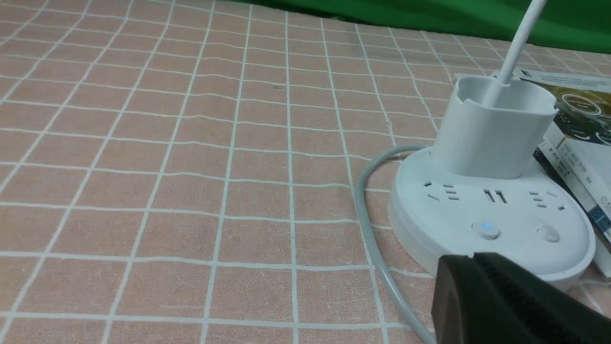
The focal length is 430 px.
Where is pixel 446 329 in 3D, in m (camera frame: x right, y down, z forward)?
(0.034, 0.038, 0.108)

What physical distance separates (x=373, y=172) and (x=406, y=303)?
0.134 metres

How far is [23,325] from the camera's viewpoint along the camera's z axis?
0.227m

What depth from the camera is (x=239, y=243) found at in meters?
0.285

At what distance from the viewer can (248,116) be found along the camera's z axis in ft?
1.341

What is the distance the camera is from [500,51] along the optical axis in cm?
62.0

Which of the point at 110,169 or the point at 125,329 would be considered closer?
the point at 125,329

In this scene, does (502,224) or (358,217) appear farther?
(358,217)

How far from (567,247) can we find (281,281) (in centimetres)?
17.9

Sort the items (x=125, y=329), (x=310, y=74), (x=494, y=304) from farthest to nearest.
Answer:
(x=310, y=74), (x=125, y=329), (x=494, y=304)

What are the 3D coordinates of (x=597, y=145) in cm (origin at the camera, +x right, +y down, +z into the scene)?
(24.5, -2.7, 36.5)

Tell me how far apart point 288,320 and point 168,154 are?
17.9 cm

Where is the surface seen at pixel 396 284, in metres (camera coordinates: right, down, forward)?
(0.056, 0.067, 0.272)

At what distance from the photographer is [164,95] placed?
0.423 m

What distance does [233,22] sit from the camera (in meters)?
0.591

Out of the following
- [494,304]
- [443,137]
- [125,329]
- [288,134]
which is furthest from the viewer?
[288,134]

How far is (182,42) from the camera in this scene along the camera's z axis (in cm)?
52.4

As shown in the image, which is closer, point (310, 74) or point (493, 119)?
point (493, 119)

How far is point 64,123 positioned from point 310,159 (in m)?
0.211

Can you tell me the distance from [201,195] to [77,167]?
0.323 ft

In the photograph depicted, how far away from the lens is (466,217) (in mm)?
281

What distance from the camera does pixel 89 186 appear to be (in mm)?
314

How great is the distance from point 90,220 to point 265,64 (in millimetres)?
282
